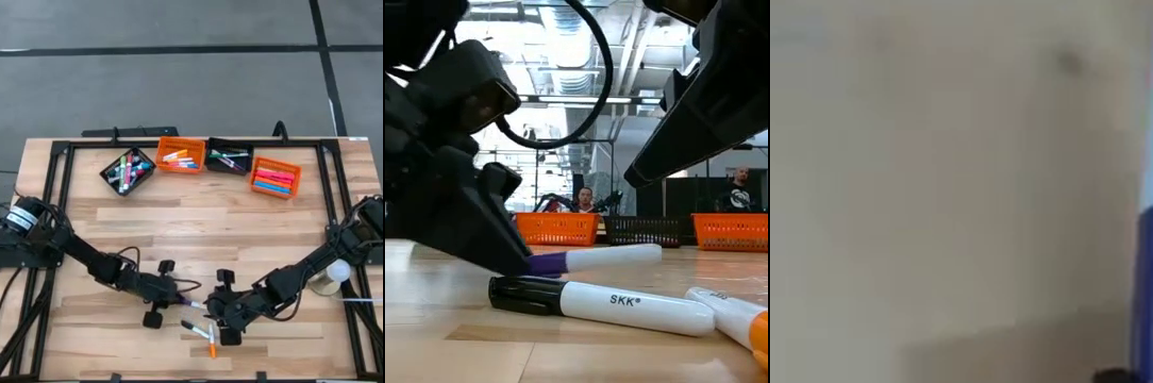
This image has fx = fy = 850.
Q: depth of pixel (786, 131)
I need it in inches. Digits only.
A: 5.2
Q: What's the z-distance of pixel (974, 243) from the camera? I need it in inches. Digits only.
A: 4.6
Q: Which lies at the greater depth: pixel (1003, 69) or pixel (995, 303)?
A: pixel (1003, 69)
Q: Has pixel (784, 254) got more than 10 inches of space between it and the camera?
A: no
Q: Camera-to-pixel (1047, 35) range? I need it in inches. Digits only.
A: 5.4
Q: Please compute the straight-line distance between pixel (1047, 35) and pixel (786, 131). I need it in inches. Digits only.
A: 1.7
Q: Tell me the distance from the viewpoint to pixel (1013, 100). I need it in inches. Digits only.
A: 5.2
